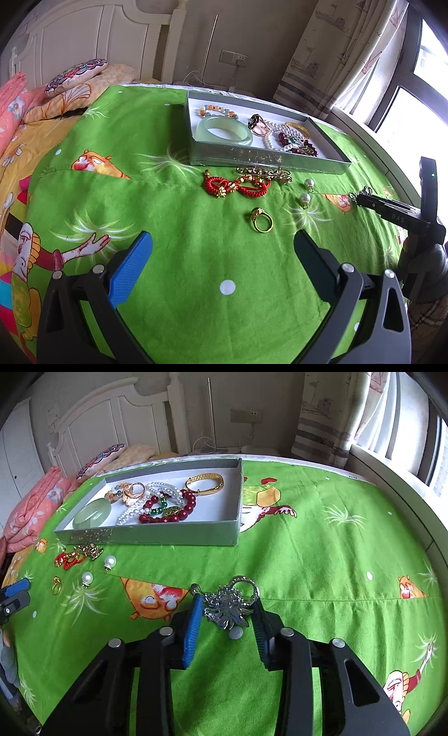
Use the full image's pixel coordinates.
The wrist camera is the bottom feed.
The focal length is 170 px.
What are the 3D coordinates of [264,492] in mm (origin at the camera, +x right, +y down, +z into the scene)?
(58, -94, 235)

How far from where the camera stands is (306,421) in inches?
19.30

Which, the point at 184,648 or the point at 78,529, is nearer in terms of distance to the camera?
the point at 184,648

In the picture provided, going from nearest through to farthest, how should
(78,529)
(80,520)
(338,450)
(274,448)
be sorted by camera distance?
(78,529)
(80,520)
(338,450)
(274,448)

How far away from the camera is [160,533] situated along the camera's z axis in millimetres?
162

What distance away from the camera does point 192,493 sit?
222mm

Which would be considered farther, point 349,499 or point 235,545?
point 349,499

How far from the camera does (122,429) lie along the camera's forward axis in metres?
0.767

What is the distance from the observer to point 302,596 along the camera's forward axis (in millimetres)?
128

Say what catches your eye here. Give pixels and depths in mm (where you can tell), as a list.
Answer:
- gold bangle (203, 483)
- green cartoon sheet (321, 554): 154 mm
- silver brooch (227, 604): 124 mm
- pearl string (131, 513)
- grey box (156, 537): 167 mm

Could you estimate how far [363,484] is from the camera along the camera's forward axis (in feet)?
0.898

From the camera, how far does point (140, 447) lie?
819 mm

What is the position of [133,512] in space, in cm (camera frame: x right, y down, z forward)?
(-13.3, -6.6, 21.9)

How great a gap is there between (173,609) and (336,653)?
0.383ft

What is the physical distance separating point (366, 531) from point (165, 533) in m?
0.249

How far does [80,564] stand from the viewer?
166 millimetres

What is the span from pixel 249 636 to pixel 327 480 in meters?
0.318
